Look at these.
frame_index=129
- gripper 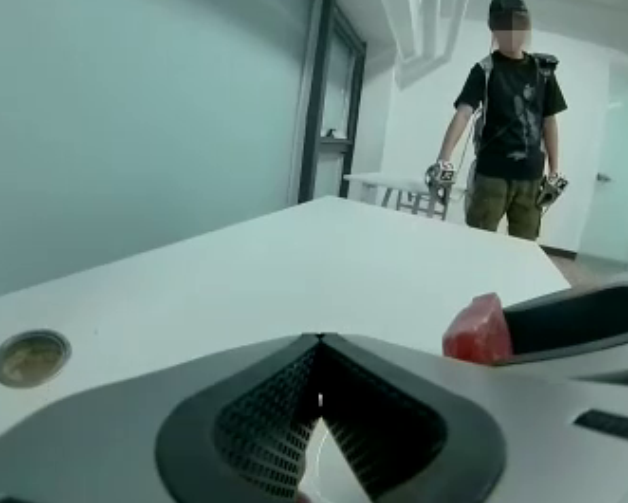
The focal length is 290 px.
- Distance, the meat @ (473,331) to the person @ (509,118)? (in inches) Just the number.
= 60.3
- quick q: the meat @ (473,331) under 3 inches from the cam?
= No
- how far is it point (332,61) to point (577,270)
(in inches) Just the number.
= 132.9
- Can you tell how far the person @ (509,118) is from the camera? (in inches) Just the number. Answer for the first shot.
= 45.5
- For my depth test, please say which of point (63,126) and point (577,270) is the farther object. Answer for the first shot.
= point (577,270)
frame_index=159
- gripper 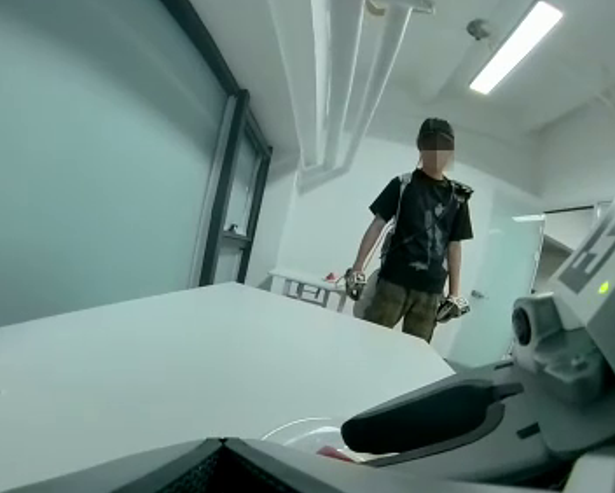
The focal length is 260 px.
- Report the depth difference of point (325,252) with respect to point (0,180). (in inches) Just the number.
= 121.7
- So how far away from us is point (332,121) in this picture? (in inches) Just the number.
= 88.3
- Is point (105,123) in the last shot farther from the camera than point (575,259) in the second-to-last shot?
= No
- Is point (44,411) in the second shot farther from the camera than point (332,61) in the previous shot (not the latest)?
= No
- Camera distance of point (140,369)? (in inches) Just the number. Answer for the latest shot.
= 7.8
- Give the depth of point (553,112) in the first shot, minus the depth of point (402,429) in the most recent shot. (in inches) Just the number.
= 37.4
